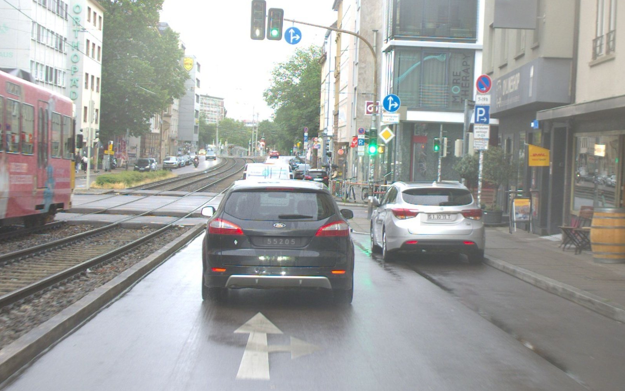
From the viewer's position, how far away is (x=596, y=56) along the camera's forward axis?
96.4ft

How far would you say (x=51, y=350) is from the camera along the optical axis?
36.2ft

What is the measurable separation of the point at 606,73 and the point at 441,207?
21.5 feet

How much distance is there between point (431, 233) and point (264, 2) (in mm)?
21164

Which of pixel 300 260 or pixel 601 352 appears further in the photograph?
pixel 300 260

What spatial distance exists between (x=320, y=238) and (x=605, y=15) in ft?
51.0

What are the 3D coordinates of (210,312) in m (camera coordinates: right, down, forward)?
(-1.12, 1.28, 14.65)

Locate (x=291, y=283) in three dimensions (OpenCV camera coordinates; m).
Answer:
(-0.23, 0.96, 14.65)

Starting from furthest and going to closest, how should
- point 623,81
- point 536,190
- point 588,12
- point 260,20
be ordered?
1. point 260,20
2. point 536,190
3. point 588,12
4. point 623,81

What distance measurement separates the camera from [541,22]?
1189 inches

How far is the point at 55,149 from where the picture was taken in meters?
31.1

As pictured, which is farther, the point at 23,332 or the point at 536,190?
the point at 536,190

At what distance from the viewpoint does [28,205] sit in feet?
92.8

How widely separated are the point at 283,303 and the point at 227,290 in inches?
27.2

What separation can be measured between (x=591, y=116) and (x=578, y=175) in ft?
17.8

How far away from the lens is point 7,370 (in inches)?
374

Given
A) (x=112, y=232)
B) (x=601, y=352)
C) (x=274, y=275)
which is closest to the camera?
(x=601, y=352)

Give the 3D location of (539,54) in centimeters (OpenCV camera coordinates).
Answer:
(570, -352, 3355)

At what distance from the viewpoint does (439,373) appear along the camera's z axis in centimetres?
1091

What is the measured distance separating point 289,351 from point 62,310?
134 inches

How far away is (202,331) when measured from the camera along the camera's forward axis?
13036 mm

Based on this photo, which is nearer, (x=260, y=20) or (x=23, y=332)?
(x=23, y=332)

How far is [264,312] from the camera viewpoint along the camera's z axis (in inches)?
600
